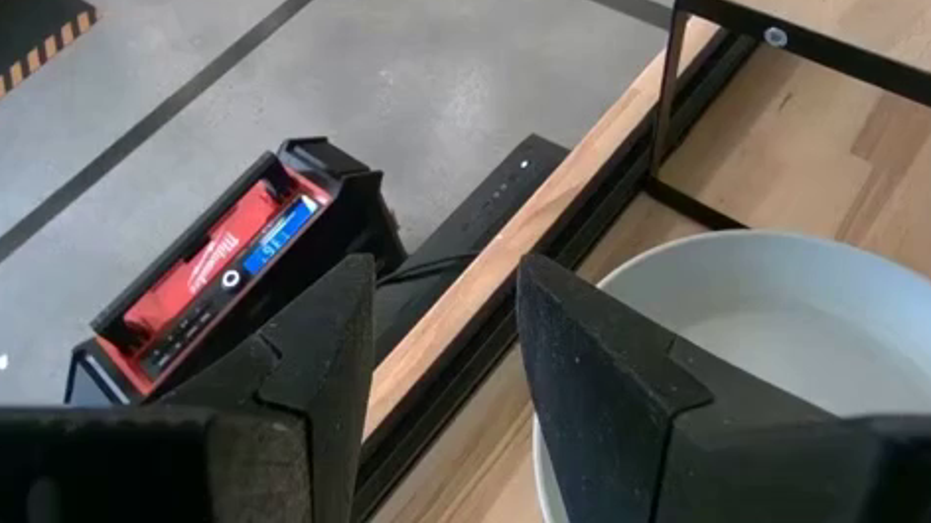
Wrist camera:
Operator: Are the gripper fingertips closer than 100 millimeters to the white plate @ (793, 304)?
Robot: No.
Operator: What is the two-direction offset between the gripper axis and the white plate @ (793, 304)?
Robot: 172 millimeters right, 101 millimeters down.
